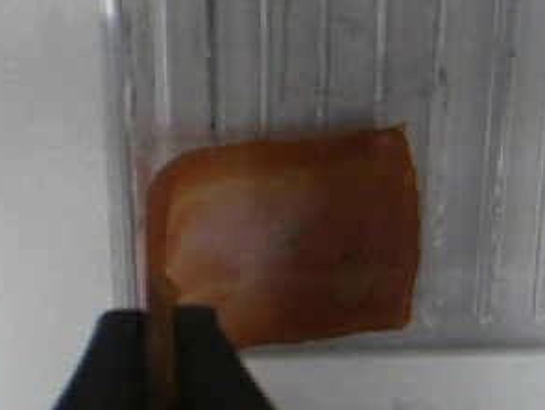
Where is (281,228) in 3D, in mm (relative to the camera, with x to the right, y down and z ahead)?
(2, 4, 181)

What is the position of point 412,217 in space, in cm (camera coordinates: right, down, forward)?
(2.7, 0.2, 18.5)

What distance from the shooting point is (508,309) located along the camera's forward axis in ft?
0.661

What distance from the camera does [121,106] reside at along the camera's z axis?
177 millimetres

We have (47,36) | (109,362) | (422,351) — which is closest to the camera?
(109,362)

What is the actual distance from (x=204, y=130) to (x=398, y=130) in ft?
0.124

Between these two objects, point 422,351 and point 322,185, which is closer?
point 322,185

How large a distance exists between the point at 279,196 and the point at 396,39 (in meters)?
0.037

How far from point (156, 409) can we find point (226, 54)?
89 mm

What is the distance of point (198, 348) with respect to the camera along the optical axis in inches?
4.13

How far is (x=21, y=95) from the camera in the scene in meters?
0.173

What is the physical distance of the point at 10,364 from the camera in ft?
0.638

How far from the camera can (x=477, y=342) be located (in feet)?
0.669

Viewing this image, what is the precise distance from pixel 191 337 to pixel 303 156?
0.078m

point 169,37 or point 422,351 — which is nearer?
point 169,37

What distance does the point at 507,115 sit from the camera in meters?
0.186

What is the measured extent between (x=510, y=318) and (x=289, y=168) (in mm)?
60

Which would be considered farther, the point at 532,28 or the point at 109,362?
the point at 532,28

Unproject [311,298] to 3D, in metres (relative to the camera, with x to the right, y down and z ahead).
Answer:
(0.008, 0.019, 0.188)

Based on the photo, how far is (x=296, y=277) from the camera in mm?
186

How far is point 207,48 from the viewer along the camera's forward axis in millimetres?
174

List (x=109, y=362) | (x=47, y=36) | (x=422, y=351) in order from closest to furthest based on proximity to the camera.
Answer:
(x=109, y=362) < (x=47, y=36) < (x=422, y=351)

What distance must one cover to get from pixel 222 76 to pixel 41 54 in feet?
0.117
